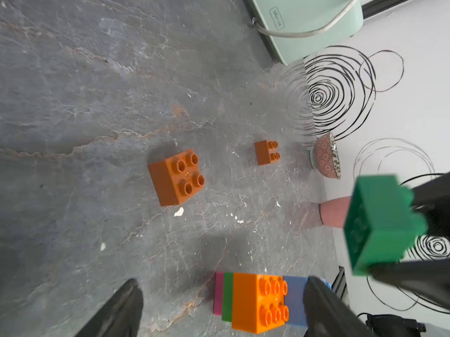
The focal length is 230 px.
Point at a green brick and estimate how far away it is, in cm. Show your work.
Location: (383, 226)
Endpoints: (374, 175), (392, 262)
Size in the image = √((392 - 374)² + (262 - 175)²) = 89 px
True size ≈ 4.6 cm
Depth = focal length · true size / size in the image = 230 · 4.6 / 89 = 11.9 cm
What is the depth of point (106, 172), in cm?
14.2
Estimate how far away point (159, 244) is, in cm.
16.6
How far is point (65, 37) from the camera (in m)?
0.14
